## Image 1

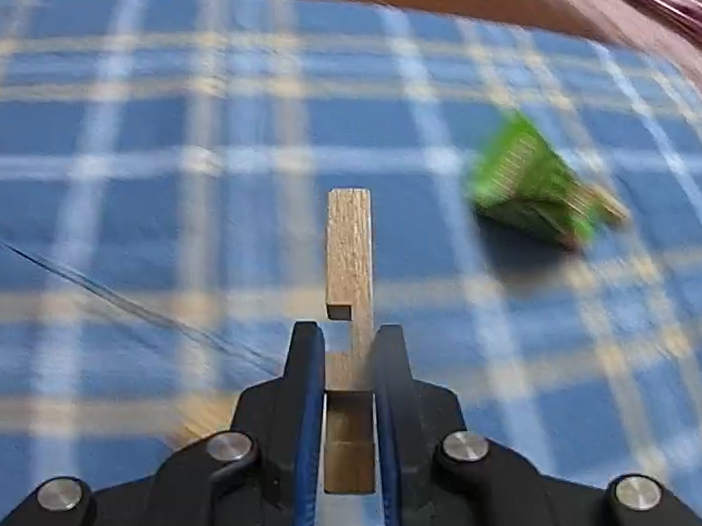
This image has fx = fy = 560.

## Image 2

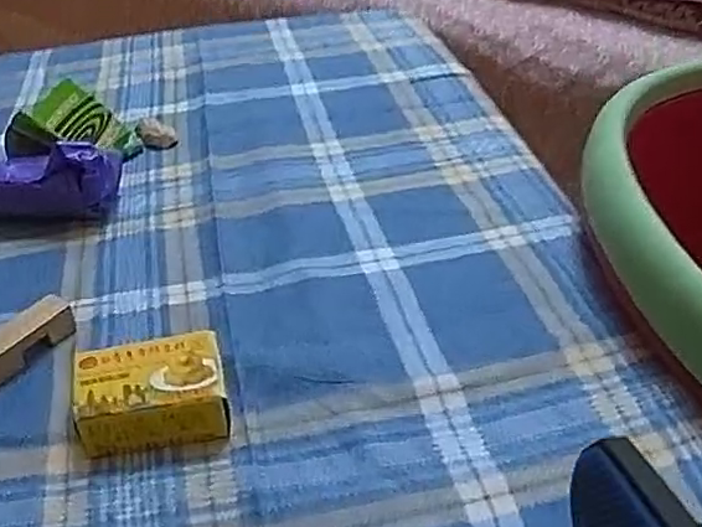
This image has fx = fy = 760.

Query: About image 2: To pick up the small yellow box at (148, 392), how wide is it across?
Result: The width of the small yellow box at (148, 392) is 0.043 m.
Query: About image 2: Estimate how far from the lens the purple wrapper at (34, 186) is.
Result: The distance between the lens and the purple wrapper at (34, 186) is 0.294 m.
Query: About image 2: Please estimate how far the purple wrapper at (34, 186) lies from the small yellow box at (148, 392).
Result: The segment joining the purple wrapper at (34, 186) and the small yellow box at (148, 392) has a length of 0.128 m.
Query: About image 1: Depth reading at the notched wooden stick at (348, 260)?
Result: The distance from the camera to the notched wooden stick at (348, 260) is 0.133 m.
